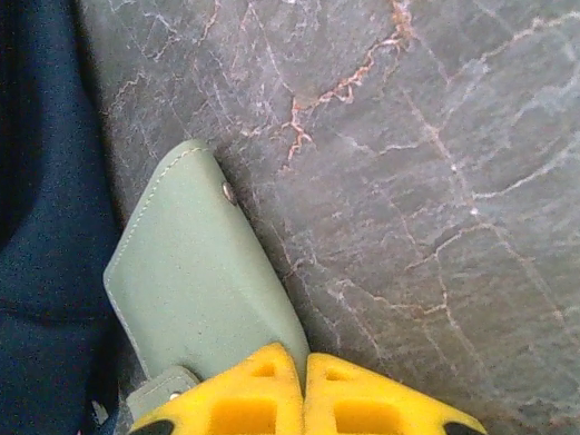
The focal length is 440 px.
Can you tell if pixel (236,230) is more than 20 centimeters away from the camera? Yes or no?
No.
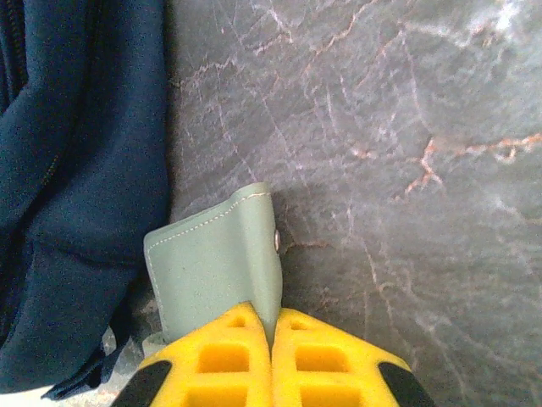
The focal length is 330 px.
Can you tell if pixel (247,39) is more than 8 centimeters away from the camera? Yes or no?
Yes.
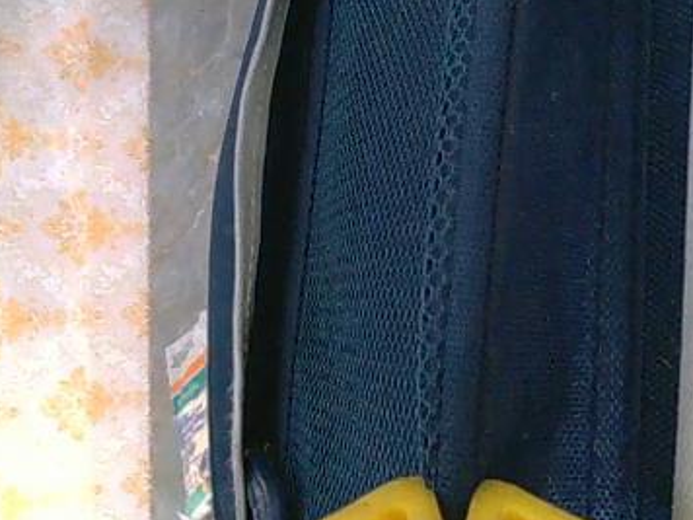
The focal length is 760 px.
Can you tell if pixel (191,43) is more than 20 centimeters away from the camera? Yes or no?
Yes.
